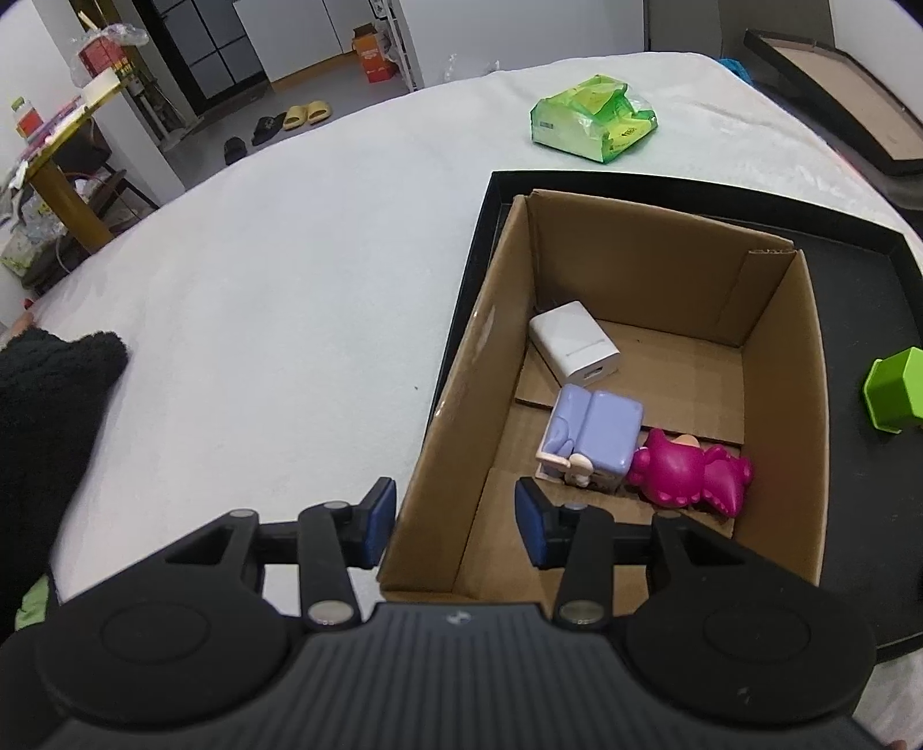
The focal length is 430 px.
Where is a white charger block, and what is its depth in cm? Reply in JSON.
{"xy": [574, 349], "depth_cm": 23.6}
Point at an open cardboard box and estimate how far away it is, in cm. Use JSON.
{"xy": [779, 375], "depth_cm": 17.2}
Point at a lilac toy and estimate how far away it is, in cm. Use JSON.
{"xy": [600, 436], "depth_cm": 19.4}
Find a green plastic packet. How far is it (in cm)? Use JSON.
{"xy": [595, 119], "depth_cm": 34.7}
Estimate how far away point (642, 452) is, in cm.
19.6
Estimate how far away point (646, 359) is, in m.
0.25
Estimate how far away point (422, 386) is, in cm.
28.5
